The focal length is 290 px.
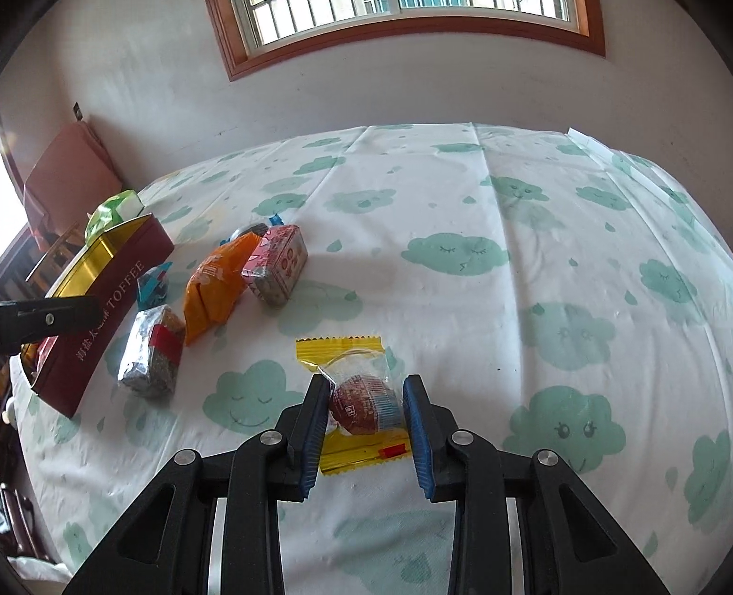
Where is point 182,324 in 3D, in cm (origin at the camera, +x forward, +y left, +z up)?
(17.9, 13.3, -1.9)

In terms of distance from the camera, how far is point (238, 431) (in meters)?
0.128

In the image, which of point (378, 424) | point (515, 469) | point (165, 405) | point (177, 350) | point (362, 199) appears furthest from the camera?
point (362, 199)

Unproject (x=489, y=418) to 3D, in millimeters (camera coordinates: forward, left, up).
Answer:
(112, -55, -53)

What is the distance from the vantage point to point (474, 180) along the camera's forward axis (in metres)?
0.255

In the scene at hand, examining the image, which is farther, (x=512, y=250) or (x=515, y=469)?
(x=512, y=250)

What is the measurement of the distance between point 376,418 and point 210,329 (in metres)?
0.140

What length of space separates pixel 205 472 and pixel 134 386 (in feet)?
0.419

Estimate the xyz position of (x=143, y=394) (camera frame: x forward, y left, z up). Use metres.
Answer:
(0.144, 0.149, -0.063)

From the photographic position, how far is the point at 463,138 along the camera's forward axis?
1.149 ft

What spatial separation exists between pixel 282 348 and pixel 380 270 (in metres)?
0.079

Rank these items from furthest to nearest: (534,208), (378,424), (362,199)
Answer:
(362,199), (534,208), (378,424)

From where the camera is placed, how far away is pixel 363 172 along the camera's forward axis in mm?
305

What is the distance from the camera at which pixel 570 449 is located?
9.2 centimetres

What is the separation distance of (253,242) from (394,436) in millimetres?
159

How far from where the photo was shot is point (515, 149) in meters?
0.306

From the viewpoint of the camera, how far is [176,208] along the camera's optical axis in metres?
0.386

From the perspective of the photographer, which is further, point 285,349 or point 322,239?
point 322,239

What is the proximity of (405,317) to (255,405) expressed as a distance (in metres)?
0.094

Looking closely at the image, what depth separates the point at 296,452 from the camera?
0.071 meters

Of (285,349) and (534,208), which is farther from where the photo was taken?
(534,208)

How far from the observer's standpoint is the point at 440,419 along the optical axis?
0.282 feet

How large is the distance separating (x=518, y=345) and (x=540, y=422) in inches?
1.68
